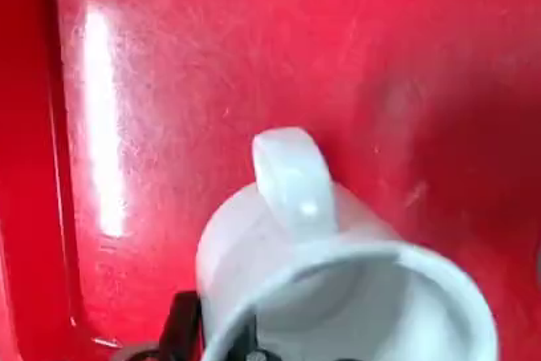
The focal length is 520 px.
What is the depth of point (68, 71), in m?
0.214
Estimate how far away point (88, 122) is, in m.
0.219
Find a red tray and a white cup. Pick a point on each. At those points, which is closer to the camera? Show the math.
Red tray: at (431, 0), depth ≈ 17.0 cm
White cup: at (295, 254), depth ≈ 12.8 cm
Compare the depths: 12.8 < 17.0
Closer to the camera: white cup
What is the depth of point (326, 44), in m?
0.183
